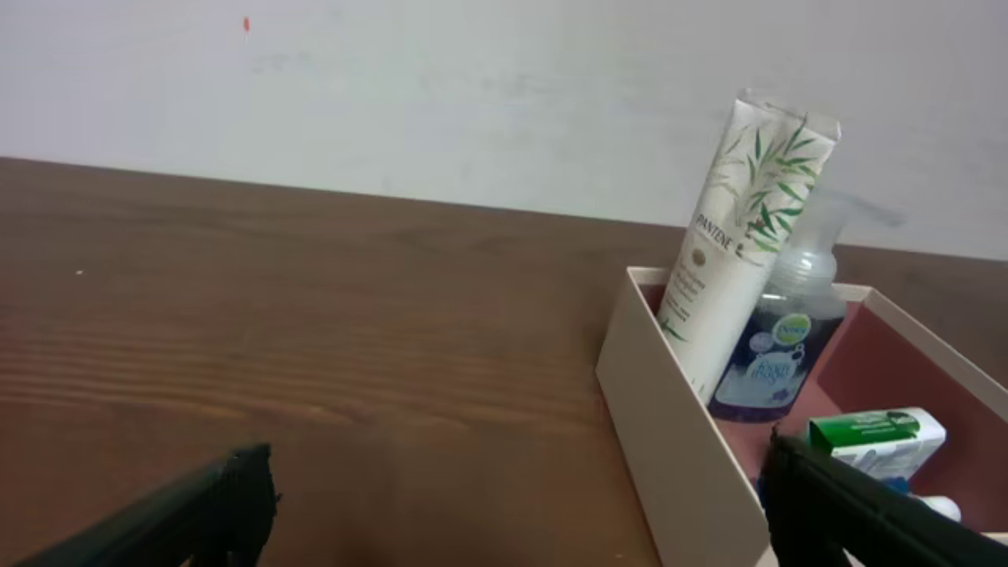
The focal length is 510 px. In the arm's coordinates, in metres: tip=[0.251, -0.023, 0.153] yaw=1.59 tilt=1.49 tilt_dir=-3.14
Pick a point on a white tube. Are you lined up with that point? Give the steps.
White tube: pixel (778, 140)
Where the gripper would land, going straight down: below the picture
Offset right in the picture ≈ 0.128 m
Offset up in the picture ≈ 0.182 m
Picture right, in the arm's axes = (cos(yaw), sin(yaw)) = (cos(1.59), sin(1.59)) = (-0.019, 1.000)
Picture up, in the arm's axes = (-sin(yaw), cos(yaw)) = (-1.000, -0.019)
Move = offset right × picture right + offset up × picture up = 0.128 × (-0.019, 1.000) + 0.182 × (-1.000, -0.019) = (-0.184, 0.125) m
Goal = tip + move = (0.251, -0.023) + (-0.184, 0.125) = (0.067, 0.102) m
Length of the move = √((-0.184)² + 0.125²) = 0.222 m
Lined up (within 0.02 m)? 0.222 ≥ 0.02, so no
